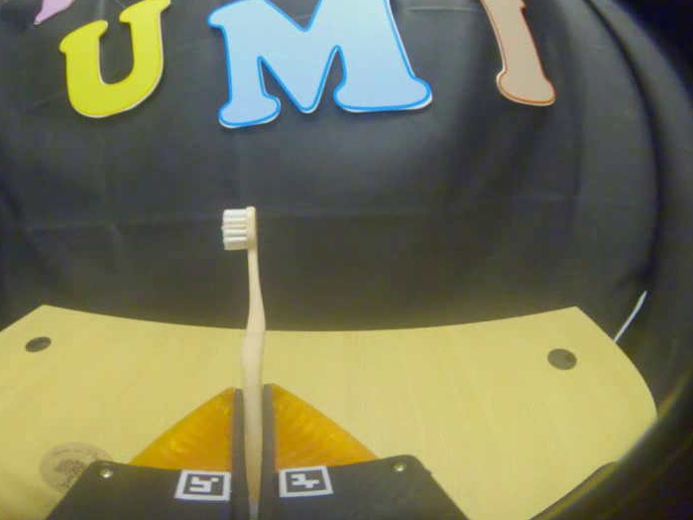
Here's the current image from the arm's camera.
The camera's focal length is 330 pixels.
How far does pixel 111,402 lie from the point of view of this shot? Approx. 29.8 cm.
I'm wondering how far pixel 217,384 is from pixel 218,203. Approx. 34.4 cm.
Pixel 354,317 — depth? Approx. 58.9 cm.
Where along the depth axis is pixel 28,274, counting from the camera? Approx. 56.0 cm.
